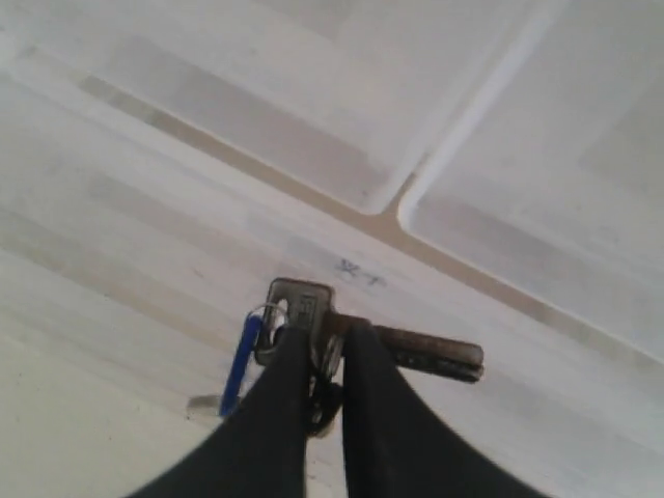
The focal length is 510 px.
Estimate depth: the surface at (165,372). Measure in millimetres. Approx. 241 millimetres.
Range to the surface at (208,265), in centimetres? Approx. 28 centimetres.
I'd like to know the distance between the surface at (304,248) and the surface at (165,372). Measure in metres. Approx. 0.10 metres.
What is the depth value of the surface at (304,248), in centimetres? Approx. 30 centimetres.
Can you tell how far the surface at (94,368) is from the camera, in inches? Approx. 9 inches.
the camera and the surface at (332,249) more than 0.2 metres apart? Yes.
